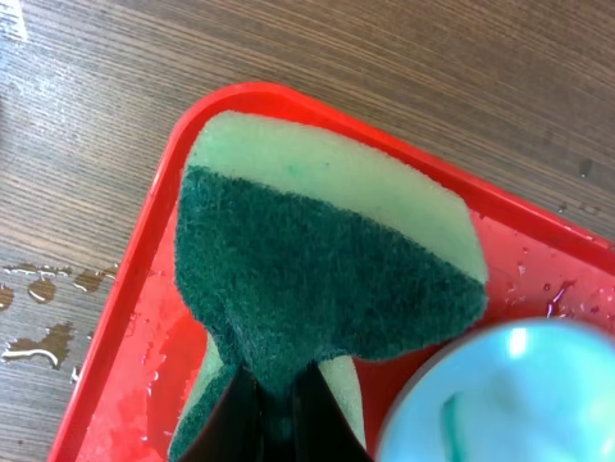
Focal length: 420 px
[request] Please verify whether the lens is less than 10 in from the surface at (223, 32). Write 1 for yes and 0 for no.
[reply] 1
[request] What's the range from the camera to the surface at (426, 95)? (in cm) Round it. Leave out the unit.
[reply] 24
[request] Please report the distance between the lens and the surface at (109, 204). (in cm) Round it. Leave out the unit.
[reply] 22
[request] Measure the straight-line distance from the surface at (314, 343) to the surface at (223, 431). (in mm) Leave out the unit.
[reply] 26
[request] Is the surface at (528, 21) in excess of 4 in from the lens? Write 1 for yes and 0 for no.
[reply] 1
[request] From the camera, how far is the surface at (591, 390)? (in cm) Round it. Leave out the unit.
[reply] 28
